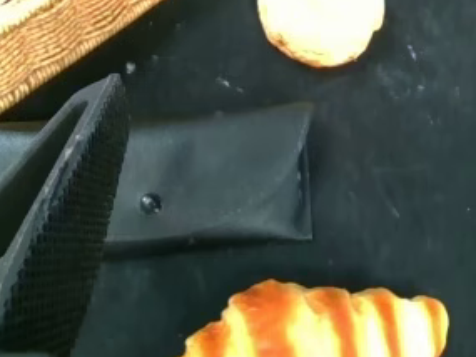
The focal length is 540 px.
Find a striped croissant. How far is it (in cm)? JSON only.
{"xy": [311, 342], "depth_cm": 22.8}
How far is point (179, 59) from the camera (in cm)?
32.4
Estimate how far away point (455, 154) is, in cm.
32.6
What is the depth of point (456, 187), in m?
0.317
